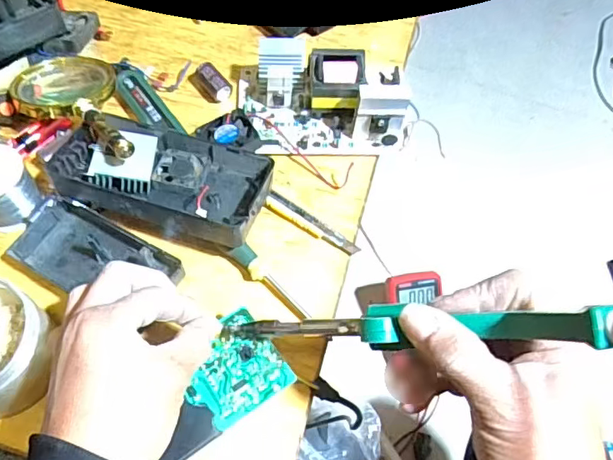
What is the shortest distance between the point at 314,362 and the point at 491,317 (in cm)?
16.0

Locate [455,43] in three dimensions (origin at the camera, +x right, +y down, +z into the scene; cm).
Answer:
(36.7, -45.9, 132.8)

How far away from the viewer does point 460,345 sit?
26.5 cm

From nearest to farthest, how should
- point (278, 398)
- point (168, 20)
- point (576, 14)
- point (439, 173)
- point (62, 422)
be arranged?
point (62, 422) < point (278, 398) < point (168, 20) < point (439, 173) < point (576, 14)

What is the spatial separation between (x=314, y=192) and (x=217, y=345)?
17.2 centimetres

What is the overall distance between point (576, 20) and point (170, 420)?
1456mm

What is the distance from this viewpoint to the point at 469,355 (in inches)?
10.37

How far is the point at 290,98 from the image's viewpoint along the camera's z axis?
0.502 meters

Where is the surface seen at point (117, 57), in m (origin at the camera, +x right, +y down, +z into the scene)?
(-0.193, -0.175, 0.534)

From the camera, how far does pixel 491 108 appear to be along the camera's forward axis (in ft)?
4.140

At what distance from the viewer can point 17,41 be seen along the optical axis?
0.492 meters

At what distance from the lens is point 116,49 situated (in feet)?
1.778

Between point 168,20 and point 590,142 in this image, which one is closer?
point 168,20

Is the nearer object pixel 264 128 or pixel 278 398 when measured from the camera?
pixel 278 398

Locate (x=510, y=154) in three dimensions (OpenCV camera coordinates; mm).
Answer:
(472, -174, 1254)

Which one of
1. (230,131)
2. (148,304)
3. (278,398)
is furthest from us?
(230,131)

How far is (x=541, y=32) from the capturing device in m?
1.354

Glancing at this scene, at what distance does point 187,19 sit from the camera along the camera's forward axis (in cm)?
57.4

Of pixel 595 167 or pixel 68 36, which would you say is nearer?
pixel 68 36

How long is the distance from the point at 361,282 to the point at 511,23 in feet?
2.673

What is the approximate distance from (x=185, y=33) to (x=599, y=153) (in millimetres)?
999

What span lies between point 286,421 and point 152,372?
0.130 m

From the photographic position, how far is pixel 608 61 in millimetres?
1301
